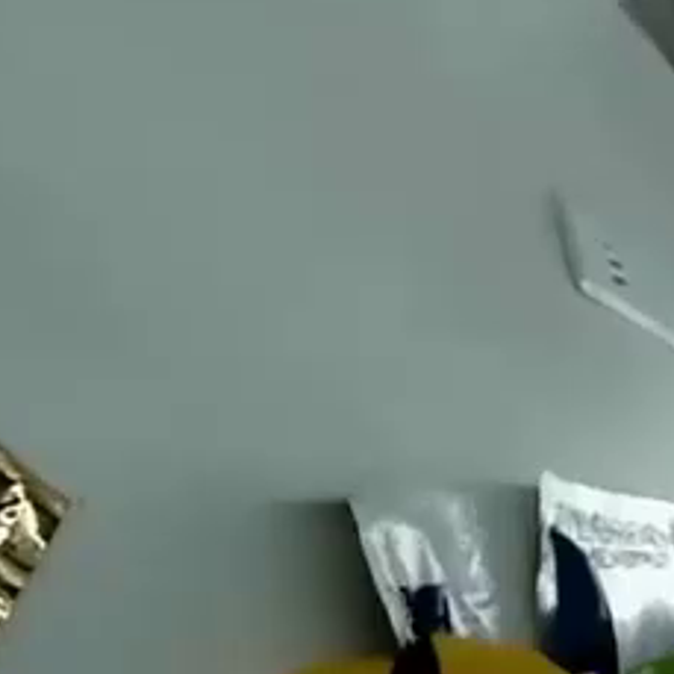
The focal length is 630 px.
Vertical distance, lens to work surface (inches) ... 4.2
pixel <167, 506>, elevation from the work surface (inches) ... 0.0
